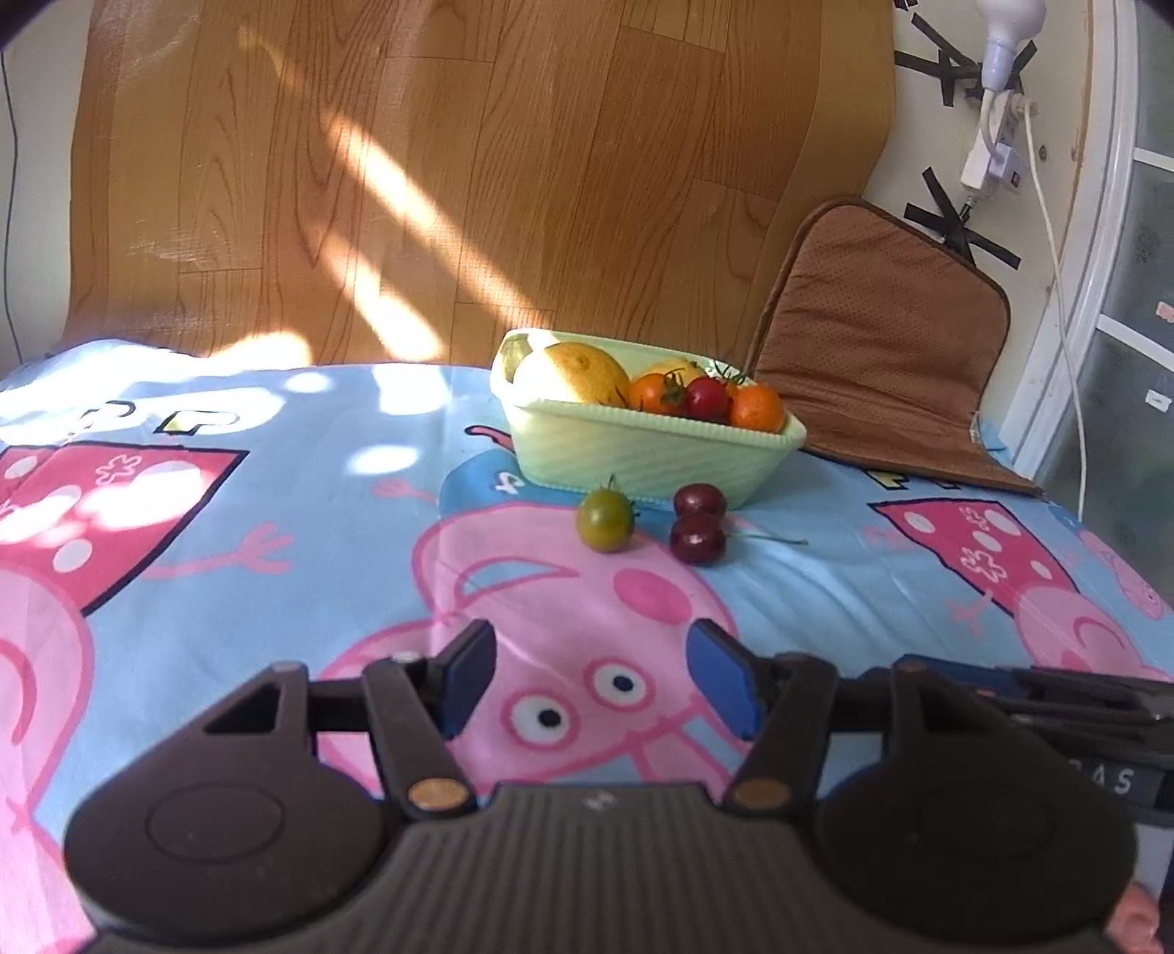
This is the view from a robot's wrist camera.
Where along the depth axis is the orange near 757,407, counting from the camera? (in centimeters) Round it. 30 centimeters
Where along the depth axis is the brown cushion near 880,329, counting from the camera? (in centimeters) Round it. 51 centimeters
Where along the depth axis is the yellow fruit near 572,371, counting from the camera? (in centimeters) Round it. 29 centimeters
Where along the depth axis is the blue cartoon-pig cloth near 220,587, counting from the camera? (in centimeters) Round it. 18 centimeters
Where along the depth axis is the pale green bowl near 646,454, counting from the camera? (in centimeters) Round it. 27 centimeters
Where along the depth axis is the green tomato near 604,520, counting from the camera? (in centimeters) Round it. 24 centimeters
